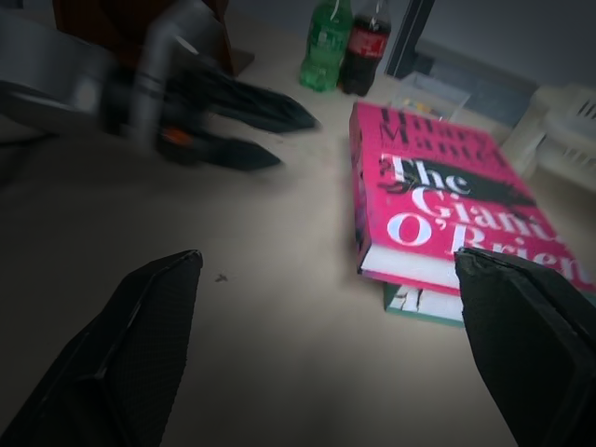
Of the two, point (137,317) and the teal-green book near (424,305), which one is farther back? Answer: The teal-green book near (424,305)
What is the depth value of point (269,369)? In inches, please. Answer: 9 in
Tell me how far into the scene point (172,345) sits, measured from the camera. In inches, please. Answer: 3 in
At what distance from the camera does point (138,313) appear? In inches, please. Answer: 3 in
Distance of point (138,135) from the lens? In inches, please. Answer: 10 in
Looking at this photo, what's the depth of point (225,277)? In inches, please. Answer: 10 in
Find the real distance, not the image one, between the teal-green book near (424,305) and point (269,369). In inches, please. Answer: 5 in
